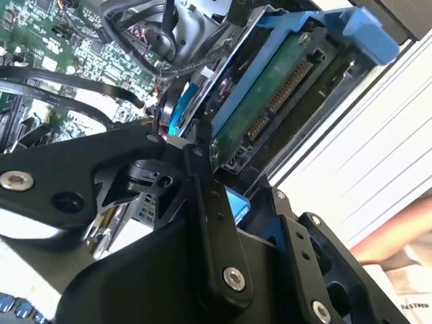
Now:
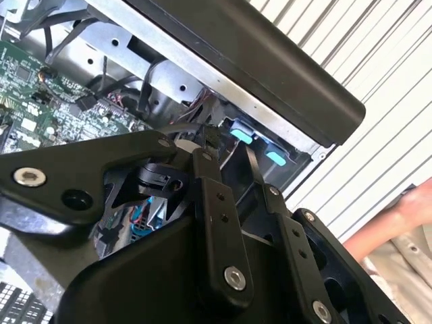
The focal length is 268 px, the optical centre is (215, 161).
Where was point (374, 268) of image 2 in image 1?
[417, 258]
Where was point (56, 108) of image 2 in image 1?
[77, 45]
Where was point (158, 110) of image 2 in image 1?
[185, 51]
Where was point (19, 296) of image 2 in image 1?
hidden
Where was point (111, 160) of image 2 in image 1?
on the gripper
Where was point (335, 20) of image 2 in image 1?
out of view
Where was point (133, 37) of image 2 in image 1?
out of view
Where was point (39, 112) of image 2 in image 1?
[60, 50]
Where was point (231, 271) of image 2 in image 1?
on the gripper
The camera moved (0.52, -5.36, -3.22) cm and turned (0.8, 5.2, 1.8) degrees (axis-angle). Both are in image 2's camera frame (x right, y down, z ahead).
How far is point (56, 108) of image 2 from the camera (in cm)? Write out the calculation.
Same point in image 1: (77, 45)
Lens distortion: small
Corrected for the turn = (77, 45) rotated by (-0.8, -5.2, -1.8) degrees = (42, 48)
Shift in y = 48 - 108 = -60 px
Pixels from centre = 48 - 161 = -113 px
Depth = (focal length * move down - pixels from centre * move ahead) / shift = (268 * (-5.36) - (-113) * (-3.22)) / (-60) = (-1436.48 - 363.86) / (-60) = -1800.34 / (-60) = 30.0 cm
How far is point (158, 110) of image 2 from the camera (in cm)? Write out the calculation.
Same point in image 1: (185, 51)
Lens distortion: small
Corrected for the turn = (185, 51) rotated by (-0.8, -5.2, -1.8) degrees = (157, 55)
Shift in y = 55 - 110 = -55 px
Pixels from centre = 55 - 161 = -106 px
Depth = (focal length * move down - pixels from centre * move ahead) / shift = (268 * (-5.36) - (-106) * (-3.22)) / (-55) = (-1436.48 - 341.32) / (-55) = -1777.8 / (-55) = 32.3 cm
